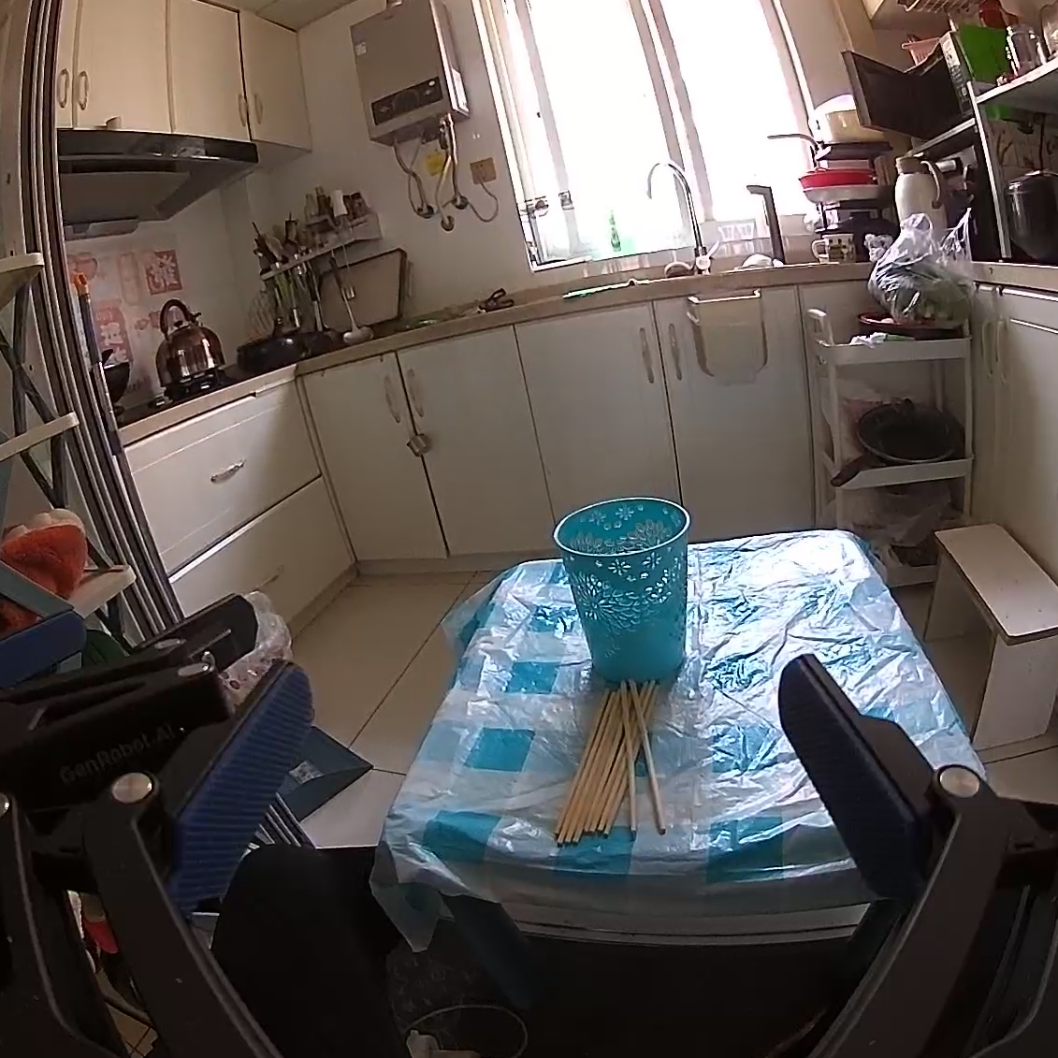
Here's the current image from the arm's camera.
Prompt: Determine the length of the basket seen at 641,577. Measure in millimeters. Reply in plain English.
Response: The object referred to as the basket seen at 641,577 is roughly 192 millimeters long.

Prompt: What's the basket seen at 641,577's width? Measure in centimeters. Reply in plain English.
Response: The basket seen at 641,577 measures 10.9 centimeters across.

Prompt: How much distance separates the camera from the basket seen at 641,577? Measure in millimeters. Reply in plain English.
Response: From the lens, the basket seen at 641,577 is about 508 millimeters away.

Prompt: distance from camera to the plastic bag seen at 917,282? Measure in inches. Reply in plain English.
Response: The depth of the plastic bag seen at 917,282 is 36.8 inches.

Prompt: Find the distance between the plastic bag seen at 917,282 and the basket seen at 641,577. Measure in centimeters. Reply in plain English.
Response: Measured point to point, the plastic bag seen at 917,282 and the basket seen at 641,577 are 95.4 centimeters apart.

